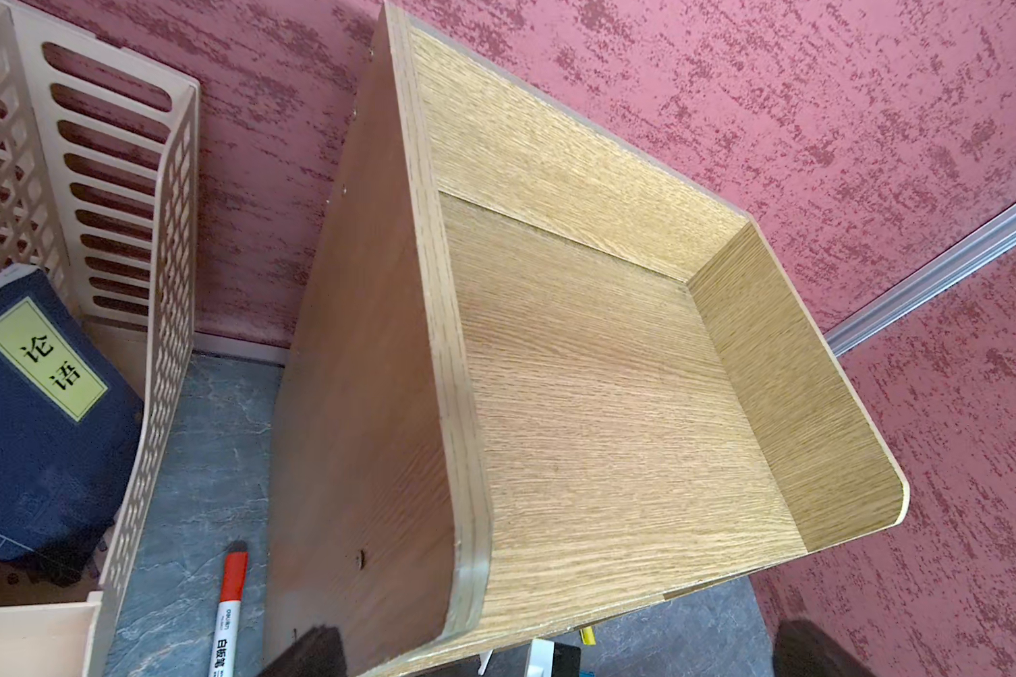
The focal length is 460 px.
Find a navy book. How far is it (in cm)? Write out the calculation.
Location: (27, 406)
Edges: (30, 266), (30, 572)
Size in the image = 572 - 266 = 306 px
Physical size ≈ 19.5 cm
Distance = focal length * physical size / size in the image = 460 * 19.5 / 306 = 29.3 cm
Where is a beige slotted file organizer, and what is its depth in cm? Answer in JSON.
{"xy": [59, 168], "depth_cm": 31.3}
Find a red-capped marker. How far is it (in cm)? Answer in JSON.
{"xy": [235, 564], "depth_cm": 39.3}
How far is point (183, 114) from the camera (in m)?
0.277
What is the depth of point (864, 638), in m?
0.704
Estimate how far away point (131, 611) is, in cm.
35.6
